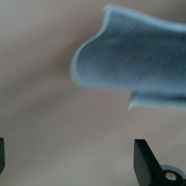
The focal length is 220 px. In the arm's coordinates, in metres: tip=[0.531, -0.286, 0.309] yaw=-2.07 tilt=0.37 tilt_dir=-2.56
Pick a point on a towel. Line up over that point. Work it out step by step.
Towel: pixel (173, 64)
Going straight down, the gripper lands at: (28, 54)
Gap right in the image ≈ 0.177 m
Gap up in the image ≈ 0.016 m, after correcting for the viewing angle (in raw pixels, the point is below the landing spot)
Image right, in the arm's axes = (cos(yaw), sin(yaw)) = (cos(-2.07), sin(-2.07)) = (-0.479, -0.878)
Image up, in the arm's axes = (-sin(yaw), cos(yaw)) = (0.878, -0.479)
Move = gap right × image right + gap up × image up = 0.177 × (-0.479, -0.878) + 0.016 × (0.878, -0.479) = (-0.071, -0.163) m
New position = tip + move = (0.531, -0.286) + (-0.071, -0.163) = (0.460, -0.449) m
Distance to move = √((-0.071)² + (-0.163)²) = 0.178 m
Lined up before the move (within 0.02 m)? 0.178 ≥ 0.02, so no
